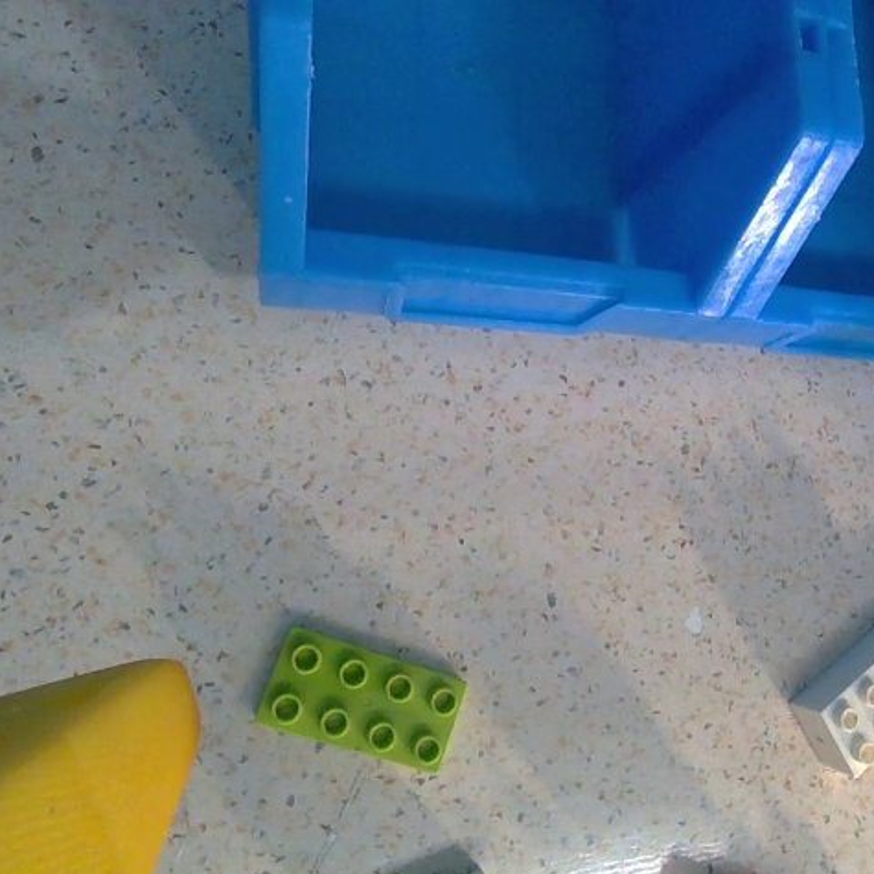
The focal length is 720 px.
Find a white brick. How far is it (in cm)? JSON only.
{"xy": [867, 692], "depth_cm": 28.8}
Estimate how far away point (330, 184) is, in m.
0.263
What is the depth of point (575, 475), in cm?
28.3
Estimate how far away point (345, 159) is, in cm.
26.6
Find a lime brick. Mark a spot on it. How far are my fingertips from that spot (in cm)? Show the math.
Where the fingertips would meet: pixel (537, 703), depth ≈ 9.3 cm
Lime brick: pixel (359, 696), depth ≈ 23.4 cm
Forward = object depth − fingertip depth = 23.4 − 9.3 = 14.1 cm
Right of the fingertips ≈ -5.6 cm
Down from the fingertips ≈ 5.0 cm
Total distance = √(forward² + right² + down²) = √(14.1² + (-5.6)² + 5.0²) = 16.0 cm
